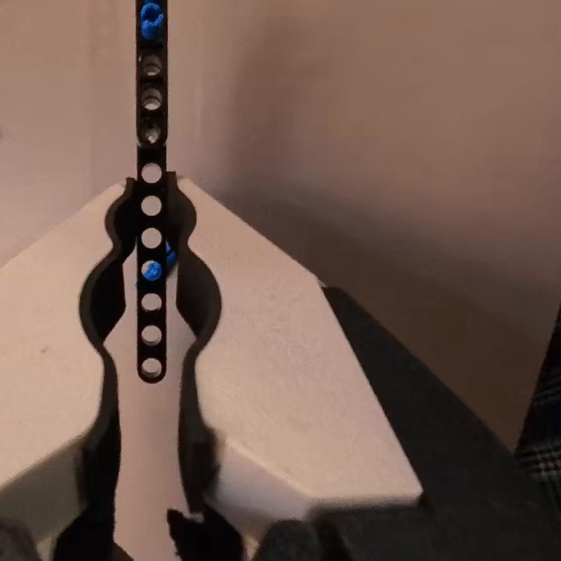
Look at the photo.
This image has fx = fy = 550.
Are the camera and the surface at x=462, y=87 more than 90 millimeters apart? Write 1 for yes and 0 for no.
1
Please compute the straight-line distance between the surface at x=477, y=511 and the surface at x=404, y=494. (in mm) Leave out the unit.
8
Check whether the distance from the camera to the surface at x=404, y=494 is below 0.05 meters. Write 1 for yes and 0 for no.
0
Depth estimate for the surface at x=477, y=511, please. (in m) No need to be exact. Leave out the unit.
0.07
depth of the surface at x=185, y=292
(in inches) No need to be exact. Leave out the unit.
4
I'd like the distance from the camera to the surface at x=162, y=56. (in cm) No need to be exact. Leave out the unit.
12
